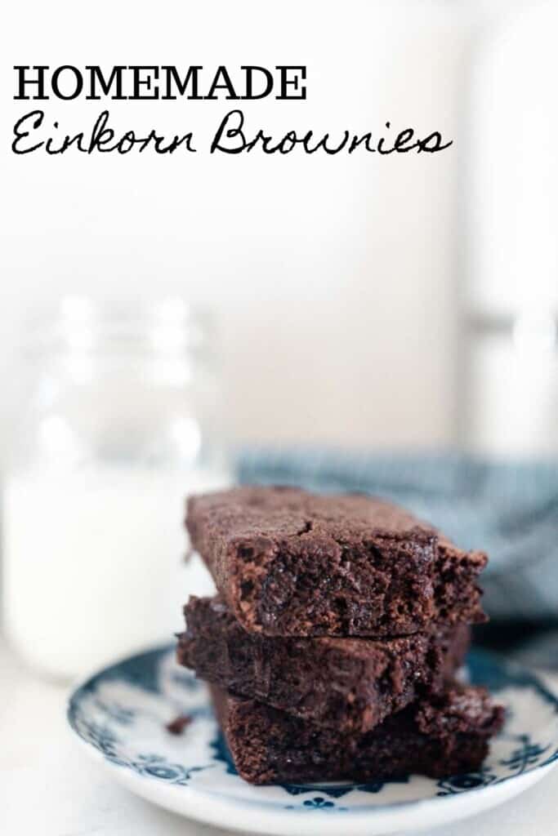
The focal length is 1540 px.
For my lab report, what is the width of the stack of brownie located at (x=336, y=638), in inches? Digits only.
Answer: 3.2
Which sits closer to the camera, the jar rim located at (x=118, y=326) or the stack of brownie located at (x=336, y=638), in this frame?
Answer: stack of brownie
Compute the real length of the jar rim located at (x=118, y=326). Report lengths in inches. Digits only.
Answer: 2.6
How long is the top brownie located at (x=329, y=564) from one end to the other, in inches? Digits only.
Answer: 3.1
